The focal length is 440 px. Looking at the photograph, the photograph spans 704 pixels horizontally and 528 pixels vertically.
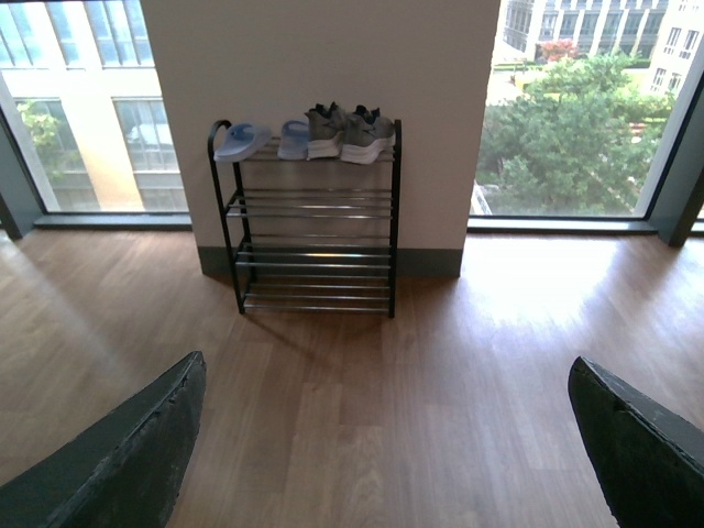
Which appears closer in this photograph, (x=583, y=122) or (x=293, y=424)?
(x=293, y=424)

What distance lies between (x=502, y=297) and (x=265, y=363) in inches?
29.67

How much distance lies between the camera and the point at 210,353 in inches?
46.25

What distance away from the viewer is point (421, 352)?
1178 mm

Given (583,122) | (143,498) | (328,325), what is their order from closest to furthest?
(143,498) < (328,325) < (583,122)

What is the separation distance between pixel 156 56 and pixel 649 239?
182.2cm

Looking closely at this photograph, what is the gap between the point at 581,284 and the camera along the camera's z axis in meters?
1.438

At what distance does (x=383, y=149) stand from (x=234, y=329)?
651 mm

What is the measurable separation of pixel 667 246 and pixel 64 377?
2.030m

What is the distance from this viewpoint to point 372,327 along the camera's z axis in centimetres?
126.2

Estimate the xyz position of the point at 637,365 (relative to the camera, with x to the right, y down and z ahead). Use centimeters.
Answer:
(75.0, 25.4, 114.2)

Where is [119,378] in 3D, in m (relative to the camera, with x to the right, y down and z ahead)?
(-0.591, 0.278, 1.103)

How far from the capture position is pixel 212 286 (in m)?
1.432

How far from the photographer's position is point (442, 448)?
0.942 meters

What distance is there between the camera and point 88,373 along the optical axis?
1.120m

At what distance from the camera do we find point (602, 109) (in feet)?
5.179

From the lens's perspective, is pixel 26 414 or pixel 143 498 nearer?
pixel 143 498
